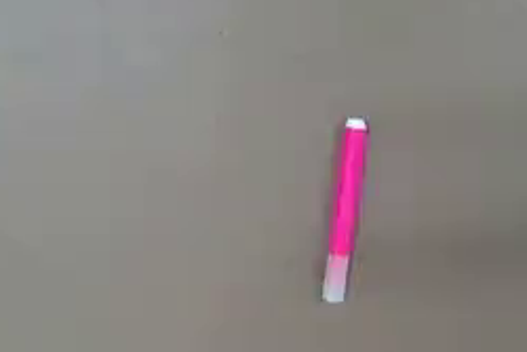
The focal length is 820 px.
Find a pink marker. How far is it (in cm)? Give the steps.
Pixel: (355, 131)
Endpoints: (335, 303), (356, 119)
Apparent size = sqrt((356 - 335)^2 + (303 - 119)^2) = 185 px
Actual size: about 13.1 cm
Depth = focal length * actual size / apparent size = 820 * 13.1 / 185 = 58.1 cm
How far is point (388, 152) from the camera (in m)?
0.579
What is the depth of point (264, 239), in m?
0.591
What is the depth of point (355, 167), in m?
0.570
